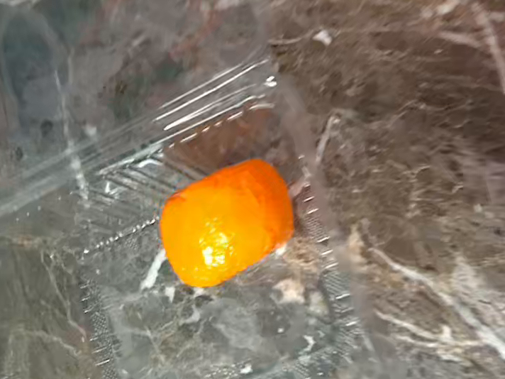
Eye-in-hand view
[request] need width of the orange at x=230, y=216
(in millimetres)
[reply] ~39 millimetres
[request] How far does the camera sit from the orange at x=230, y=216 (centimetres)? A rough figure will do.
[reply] ~20 centimetres
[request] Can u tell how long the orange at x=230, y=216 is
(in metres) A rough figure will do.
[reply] ~0.06 metres
